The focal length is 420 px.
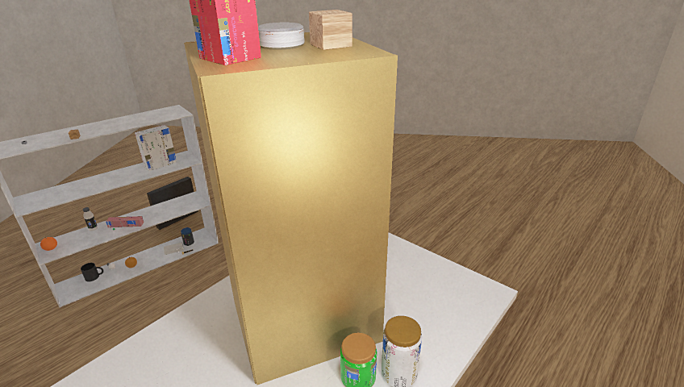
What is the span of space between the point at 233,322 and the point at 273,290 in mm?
342

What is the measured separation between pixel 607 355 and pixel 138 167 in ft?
8.328

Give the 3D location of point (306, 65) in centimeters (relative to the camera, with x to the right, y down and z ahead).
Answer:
(-5.4, -19.6, 64.1)

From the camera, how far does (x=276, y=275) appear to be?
31.91 inches

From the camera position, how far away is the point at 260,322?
33.61 inches

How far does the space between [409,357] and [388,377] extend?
8.9cm

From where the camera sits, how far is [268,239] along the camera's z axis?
765 mm

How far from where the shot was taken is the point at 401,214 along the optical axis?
9.578 ft

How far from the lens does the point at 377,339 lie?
102.6cm

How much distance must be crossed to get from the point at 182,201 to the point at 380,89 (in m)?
2.128

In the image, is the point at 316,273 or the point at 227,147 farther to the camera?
the point at 316,273

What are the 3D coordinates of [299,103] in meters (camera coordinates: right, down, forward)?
(-0.067, -0.143, 0.665)

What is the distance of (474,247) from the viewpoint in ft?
8.487

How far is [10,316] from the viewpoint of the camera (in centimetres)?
214.8

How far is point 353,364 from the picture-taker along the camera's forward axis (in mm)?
875

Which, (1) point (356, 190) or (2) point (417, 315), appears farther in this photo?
(2) point (417, 315)

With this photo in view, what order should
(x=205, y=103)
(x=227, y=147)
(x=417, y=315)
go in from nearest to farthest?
(x=205, y=103) → (x=227, y=147) → (x=417, y=315)
